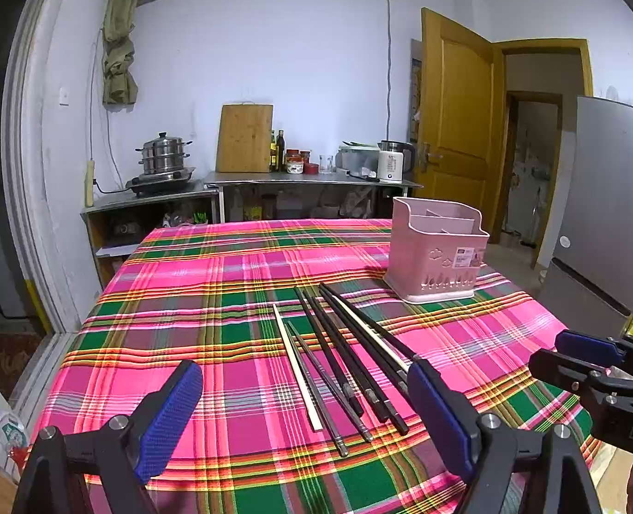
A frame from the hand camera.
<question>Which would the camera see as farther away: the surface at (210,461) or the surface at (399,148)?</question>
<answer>the surface at (399,148)</answer>
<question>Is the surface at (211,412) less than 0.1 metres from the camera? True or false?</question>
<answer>false</answer>
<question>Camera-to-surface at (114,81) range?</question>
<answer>1.1 metres</answer>
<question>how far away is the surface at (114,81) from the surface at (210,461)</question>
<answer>1.9 metres</answer>
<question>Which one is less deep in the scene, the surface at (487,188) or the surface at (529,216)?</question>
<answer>the surface at (487,188)</answer>
